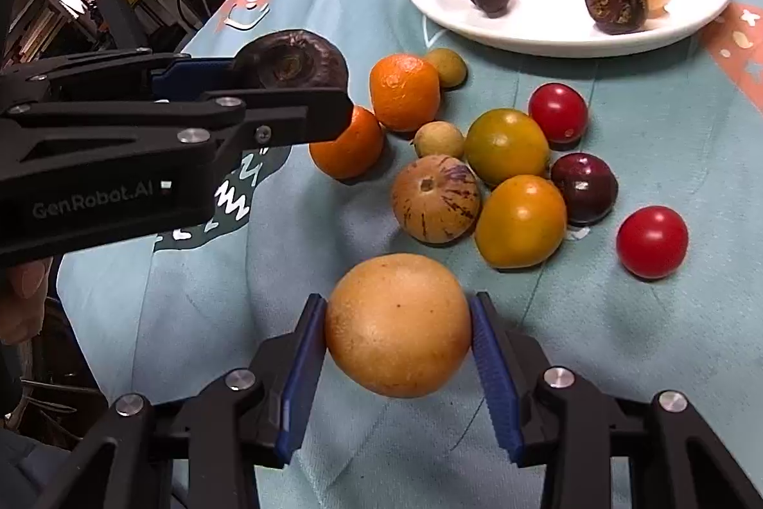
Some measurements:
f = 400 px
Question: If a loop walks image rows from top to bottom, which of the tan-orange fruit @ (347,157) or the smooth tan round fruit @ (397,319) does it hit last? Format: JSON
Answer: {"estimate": "the smooth tan round fruit"}

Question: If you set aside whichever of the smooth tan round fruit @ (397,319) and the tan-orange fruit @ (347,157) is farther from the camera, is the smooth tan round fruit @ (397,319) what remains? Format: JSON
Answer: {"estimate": "yes"}

